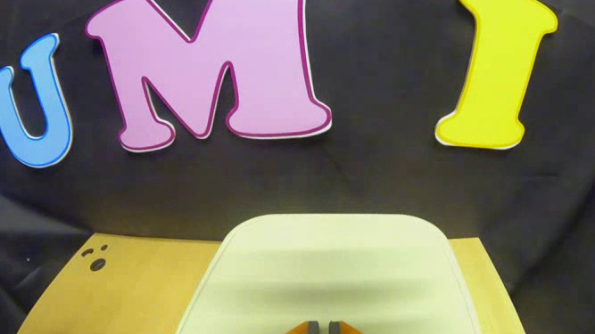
| the point at (351, 103) observed depth (cm) | 37.2 |
| camera-to-pale rounded plastic bin lid at (330, 277) distance (cm) | 19.5 |
| the point at (228, 134)/the point at (341, 63) closer to camera | point at (341, 63) |
| camera depth of the point at (179, 109) (cm) | 39.2 |
| depth to the point at (386, 179) (cm) | 45.2 |
| the point at (254, 196) depth from viewpoint (cm) | 50.6 |
| the point at (174, 329) distance to camera (cm) | 40.5 |
| direct distance the point at (341, 63)–the pale rounded plastic bin lid at (330, 277) (cm) | 28.3 |
